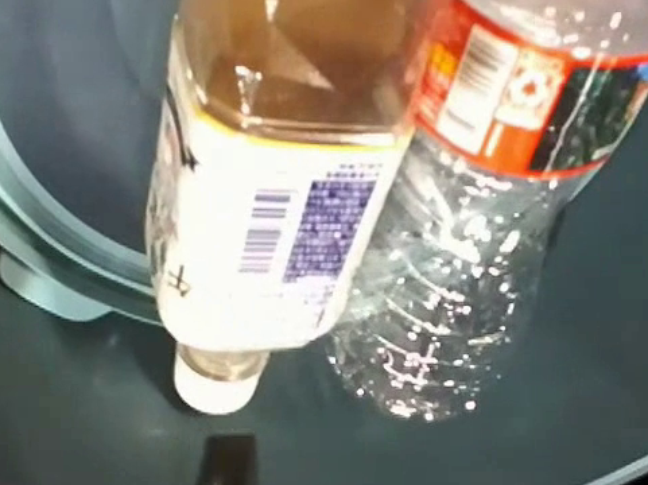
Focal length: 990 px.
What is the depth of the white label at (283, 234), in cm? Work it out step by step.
Real span ≈ 6.1 cm
Opposite edges: (152, 180), (356, 264)
Span in pixels = √((356 − 152)² + (264 − 180)²) = 221 px
Depth = focal length × real span ÷ span in pixels = 990 × 6.1 ÷ 221 = 27.3 cm
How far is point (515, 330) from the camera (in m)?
0.338
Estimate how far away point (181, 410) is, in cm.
34.8
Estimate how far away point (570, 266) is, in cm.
34.2
